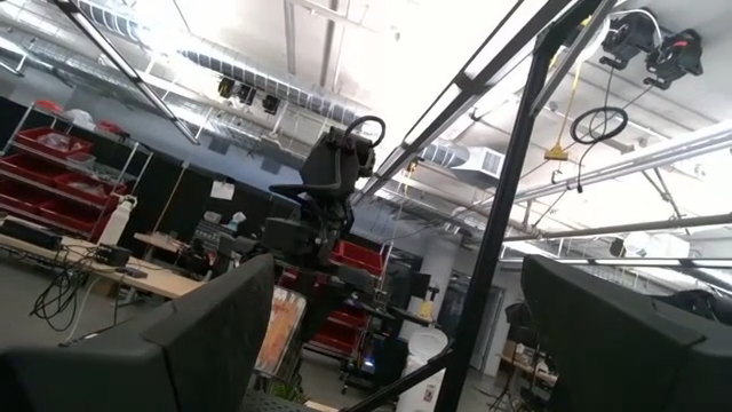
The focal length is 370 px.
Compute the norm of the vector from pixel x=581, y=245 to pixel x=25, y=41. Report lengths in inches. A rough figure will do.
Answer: Roughly 270 in in a straight line.
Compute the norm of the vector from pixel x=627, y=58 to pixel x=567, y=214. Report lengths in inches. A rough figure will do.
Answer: Roughly 97 in in a straight line.
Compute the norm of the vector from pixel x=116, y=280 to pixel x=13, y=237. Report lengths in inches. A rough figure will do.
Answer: Roughly 17 in in a straight line.
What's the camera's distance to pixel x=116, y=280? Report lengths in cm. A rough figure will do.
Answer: The camera is 176 cm from pixel x=116, y=280.
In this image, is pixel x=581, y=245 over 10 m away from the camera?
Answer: no
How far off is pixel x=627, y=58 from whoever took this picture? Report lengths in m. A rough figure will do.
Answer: 2.07 m or so.
